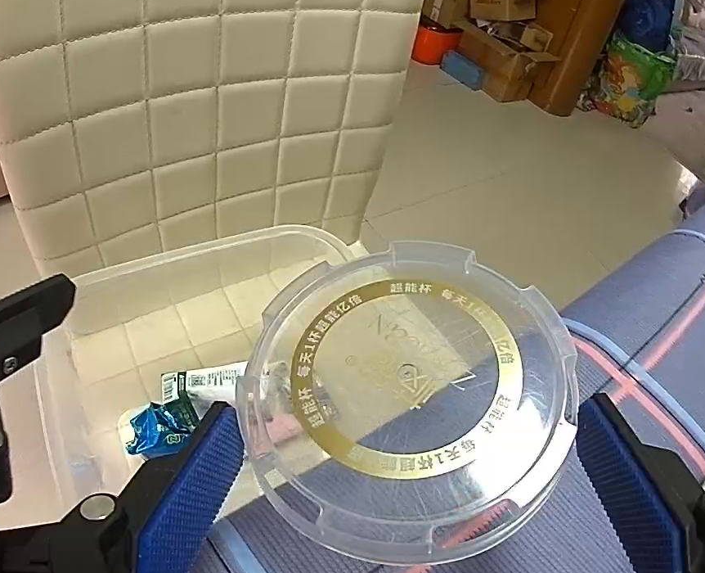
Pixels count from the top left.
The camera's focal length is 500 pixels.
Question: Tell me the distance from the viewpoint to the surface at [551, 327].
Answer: 128 millimeters

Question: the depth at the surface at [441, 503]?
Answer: 101 millimeters

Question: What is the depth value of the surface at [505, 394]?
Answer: 118 millimeters

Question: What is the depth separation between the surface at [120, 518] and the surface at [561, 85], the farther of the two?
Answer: 1908 millimeters

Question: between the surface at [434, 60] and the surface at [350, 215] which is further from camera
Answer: The surface at [434, 60]

